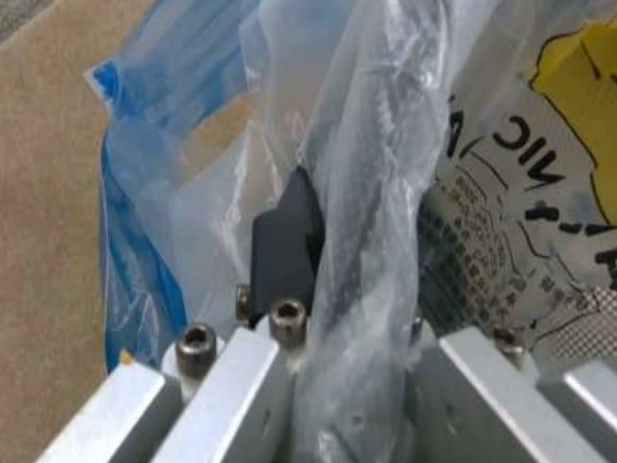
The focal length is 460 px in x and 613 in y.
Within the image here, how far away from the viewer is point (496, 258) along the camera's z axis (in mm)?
245

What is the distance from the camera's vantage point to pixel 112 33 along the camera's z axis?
57.2cm

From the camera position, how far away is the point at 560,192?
220 mm

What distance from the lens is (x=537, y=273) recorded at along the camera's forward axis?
0.240 m

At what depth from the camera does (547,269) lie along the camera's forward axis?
0.236 m

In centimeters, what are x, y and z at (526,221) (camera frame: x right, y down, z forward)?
(10.6, -0.4, 23.2)

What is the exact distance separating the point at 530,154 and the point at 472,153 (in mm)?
25

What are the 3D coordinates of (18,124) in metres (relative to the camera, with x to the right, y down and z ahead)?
(-0.329, -0.091, 0.493)

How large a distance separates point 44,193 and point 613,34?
0.501 m

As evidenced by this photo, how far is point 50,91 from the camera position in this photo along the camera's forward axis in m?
0.519

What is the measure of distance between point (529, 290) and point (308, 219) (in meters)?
0.162

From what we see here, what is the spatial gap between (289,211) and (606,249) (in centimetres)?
16.5

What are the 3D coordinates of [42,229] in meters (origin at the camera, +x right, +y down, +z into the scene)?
(-0.280, -0.001, 0.464)

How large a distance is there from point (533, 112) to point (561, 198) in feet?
0.121

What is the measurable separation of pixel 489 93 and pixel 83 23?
54.3 cm

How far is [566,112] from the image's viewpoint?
0.201 metres

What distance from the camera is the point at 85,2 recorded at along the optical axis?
57.8 cm

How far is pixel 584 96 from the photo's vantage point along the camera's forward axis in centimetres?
19.5
